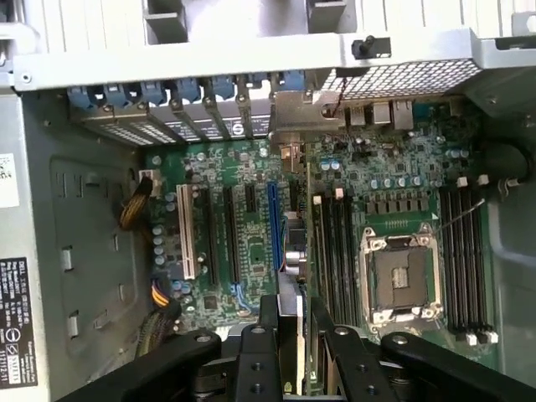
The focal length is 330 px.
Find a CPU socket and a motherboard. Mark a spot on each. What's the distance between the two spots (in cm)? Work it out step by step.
CPU socket: pixel (400, 278), depth ≈ 31.2 cm
Motherboard: pixel (397, 255), depth ≈ 31.1 cm
Offset in the image plane ≈ 2.2 cm
Depth offset = 31.2 − 31.1 = 0.1 cm
Distance = √(offset in the image plane² + depth offset²) = √(2.2² + 0.1²) = 2.2 cm
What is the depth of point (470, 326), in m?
0.311
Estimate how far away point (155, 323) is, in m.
0.235
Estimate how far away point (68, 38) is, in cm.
32.2
